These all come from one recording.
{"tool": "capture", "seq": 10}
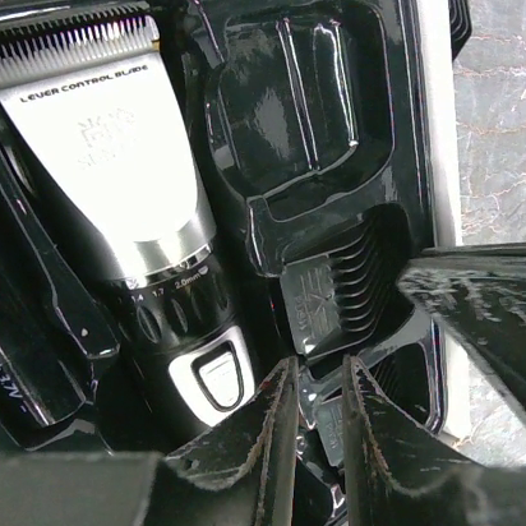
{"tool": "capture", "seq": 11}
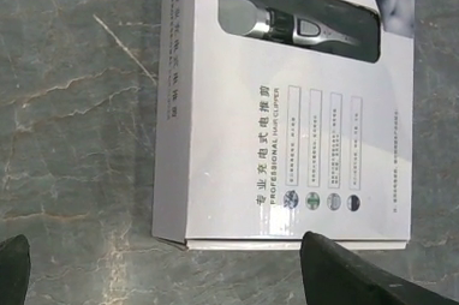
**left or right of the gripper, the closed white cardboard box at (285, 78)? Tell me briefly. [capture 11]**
Should be right.

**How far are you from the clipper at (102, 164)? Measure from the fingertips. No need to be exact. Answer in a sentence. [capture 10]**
That's about 8 cm.

